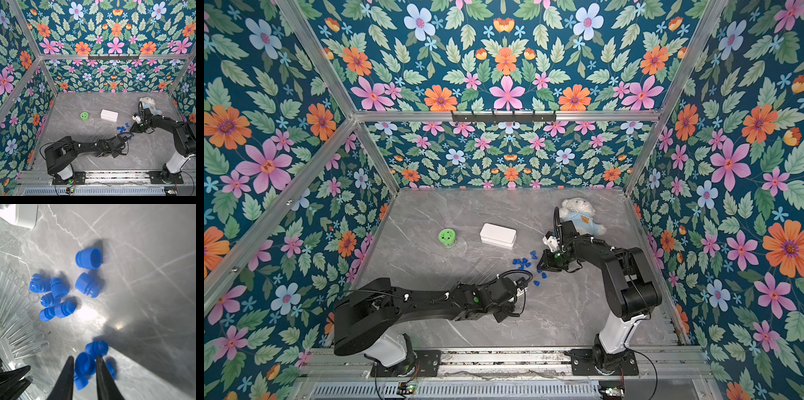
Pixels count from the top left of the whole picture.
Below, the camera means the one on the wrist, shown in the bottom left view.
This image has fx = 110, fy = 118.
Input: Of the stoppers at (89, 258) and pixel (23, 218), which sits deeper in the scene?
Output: Pixel (23, 218)
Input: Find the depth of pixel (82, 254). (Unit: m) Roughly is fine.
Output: Roughly 0.08 metres
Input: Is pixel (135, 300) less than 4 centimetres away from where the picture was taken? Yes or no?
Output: No
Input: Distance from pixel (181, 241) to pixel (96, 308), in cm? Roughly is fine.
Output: Roughly 7 centimetres
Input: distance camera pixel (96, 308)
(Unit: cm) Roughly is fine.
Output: Roughly 11 centimetres
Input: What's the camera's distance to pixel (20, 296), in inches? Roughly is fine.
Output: Roughly 7 inches
